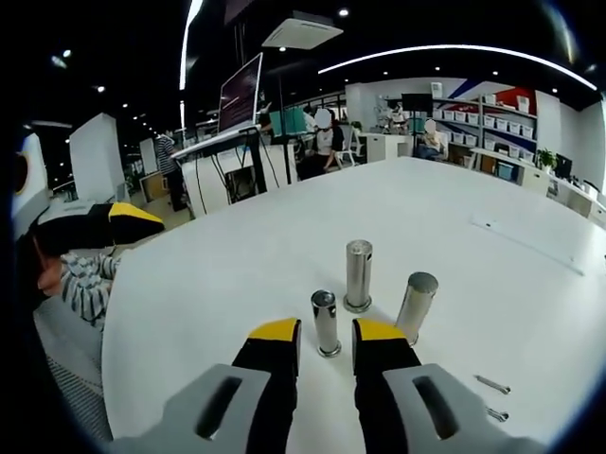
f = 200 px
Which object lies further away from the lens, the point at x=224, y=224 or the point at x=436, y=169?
The point at x=436, y=169.
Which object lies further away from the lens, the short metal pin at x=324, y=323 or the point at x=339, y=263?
The point at x=339, y=263.
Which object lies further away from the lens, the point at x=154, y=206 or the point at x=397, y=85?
The point at x=397, y=85.
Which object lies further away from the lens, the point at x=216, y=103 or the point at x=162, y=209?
The point at x=216, y=103.
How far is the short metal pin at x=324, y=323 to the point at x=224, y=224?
0.30 metres.
